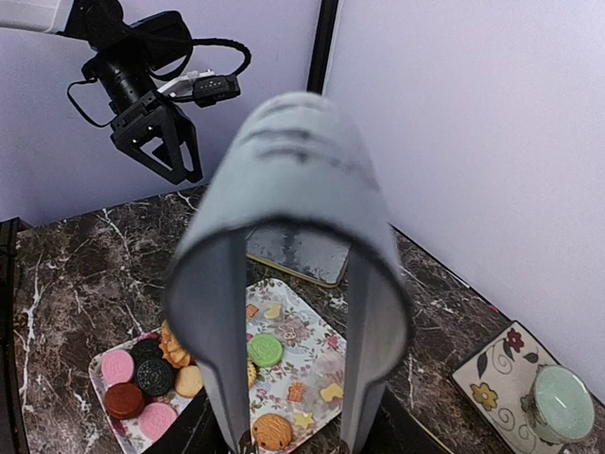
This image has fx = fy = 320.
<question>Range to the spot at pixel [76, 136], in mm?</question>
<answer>501</answer>
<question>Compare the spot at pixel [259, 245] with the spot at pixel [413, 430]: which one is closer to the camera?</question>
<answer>spot at pixel [413, 430]</answer>
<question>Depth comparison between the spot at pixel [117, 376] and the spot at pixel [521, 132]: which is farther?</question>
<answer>spot at pixel [521, 132]</answer>
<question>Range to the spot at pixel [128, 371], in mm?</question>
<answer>309</answer>
